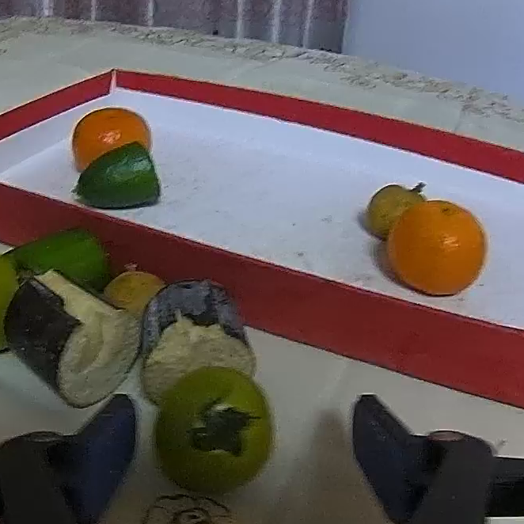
The green fruit at (211, 433) won't move. To reach it, does the orange at (436, 248) go up or down in the image?
A) up B) down
-> B)
Which horizontal direction should the orange at (436, 248) be moved so that it is in the centre of the image, not off to one side?
A) right B) left
-> B)
in the frame, does the small yellow fruit at (388, 201) sit left or right of the green fruit at (211, 433)?
A) right B) left
-> A)
Based on the photo, is the green fruit at (211, 433) too wide to grip with fingers that open to 0.71 inches?
A) No B) Yes
-> B)
Assuming the green fruit at (211, 433) stays put, should the small yellow fruit at (388, 201) be carried down or up in the picture to reach it?
A) down B) up
-> A)
compared to the green fruit at (211, 433), is the small yellow fruit at (388, 201) closer to or farther from the camera?
A) closer B) farther
-> B)
